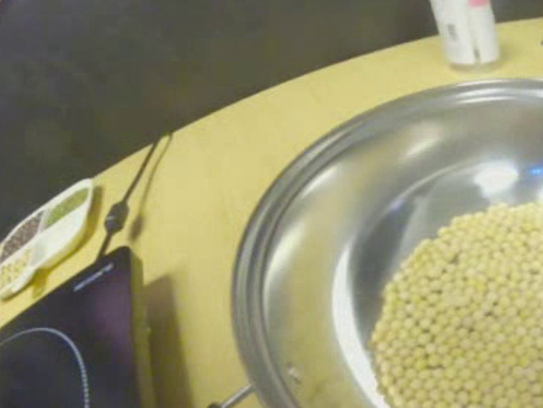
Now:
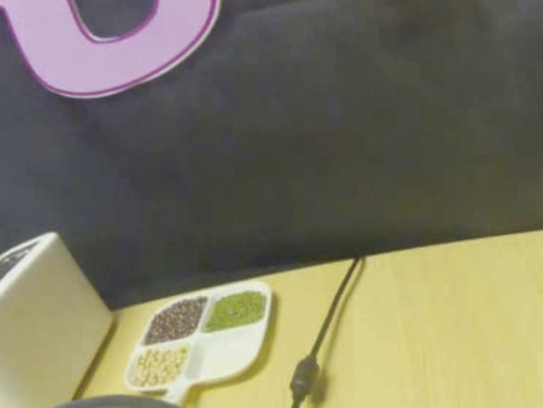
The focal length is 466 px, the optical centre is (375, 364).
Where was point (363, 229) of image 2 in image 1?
[163, 113]
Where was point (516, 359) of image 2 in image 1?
[299, 154]
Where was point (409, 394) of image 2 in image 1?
[212, 205]
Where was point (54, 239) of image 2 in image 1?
out of view
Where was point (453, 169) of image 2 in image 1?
[220, 42]
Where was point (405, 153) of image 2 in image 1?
[174, 41]
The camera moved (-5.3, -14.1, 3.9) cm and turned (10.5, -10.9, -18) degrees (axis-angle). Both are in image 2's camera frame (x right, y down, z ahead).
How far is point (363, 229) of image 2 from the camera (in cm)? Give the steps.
Match in image 1: (163, 113)
Lens distortion: too large to triangulate
Depth ≈ 52.2 cm
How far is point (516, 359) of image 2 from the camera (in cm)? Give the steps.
Match in image 1: (299, 154)
Lens distortion: too large to triangulate
Depth ≈ 38.3 cm
